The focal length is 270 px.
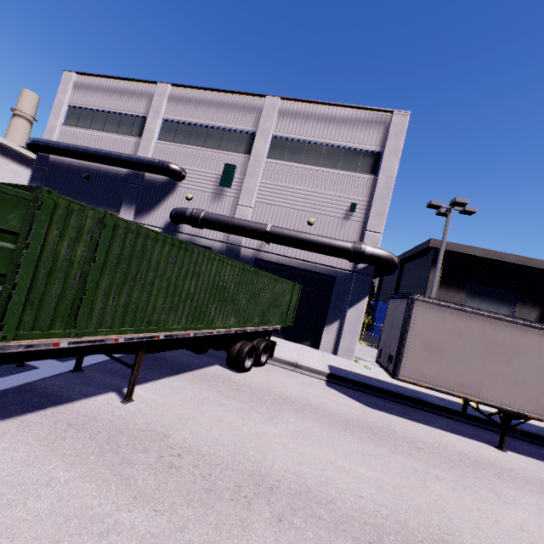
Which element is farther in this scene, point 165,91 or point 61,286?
point 165,91

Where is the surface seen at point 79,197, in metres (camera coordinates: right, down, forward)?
(-13.77, -5.32, 19.45)

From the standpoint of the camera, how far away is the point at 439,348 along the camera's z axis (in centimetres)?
866

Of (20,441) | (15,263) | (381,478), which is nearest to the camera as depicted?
(15,263)

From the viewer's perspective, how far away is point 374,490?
4.92m

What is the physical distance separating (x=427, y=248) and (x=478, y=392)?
19.5 metres

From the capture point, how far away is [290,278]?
55.1ft

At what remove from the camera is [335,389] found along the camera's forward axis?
33.3 feet

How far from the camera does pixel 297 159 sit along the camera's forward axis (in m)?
17.3

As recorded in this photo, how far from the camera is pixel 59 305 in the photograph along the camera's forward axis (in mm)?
4195

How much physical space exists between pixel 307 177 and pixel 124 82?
15.4 meters

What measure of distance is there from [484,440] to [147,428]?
10.2 metres

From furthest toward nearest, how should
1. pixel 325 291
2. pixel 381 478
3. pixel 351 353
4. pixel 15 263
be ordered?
1. pixel 325 291
2. pixel 351 353
3. pixel 381 478
4. pixel 15 263

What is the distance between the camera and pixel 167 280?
6.02 metres

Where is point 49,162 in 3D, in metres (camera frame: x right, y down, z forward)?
(-16.47, -8.09, 20.16)

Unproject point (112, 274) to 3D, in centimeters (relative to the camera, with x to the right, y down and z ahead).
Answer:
(-284, 5, 485)

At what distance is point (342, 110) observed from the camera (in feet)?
55.9

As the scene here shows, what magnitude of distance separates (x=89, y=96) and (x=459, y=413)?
96.6 ft

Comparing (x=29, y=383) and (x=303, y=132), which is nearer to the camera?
(x=29, y=383)

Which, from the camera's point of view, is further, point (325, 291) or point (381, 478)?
point (325, 291)

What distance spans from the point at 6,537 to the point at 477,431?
40.3 feet

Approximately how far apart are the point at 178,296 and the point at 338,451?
497 cm

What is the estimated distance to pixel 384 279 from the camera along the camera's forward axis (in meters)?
43.1
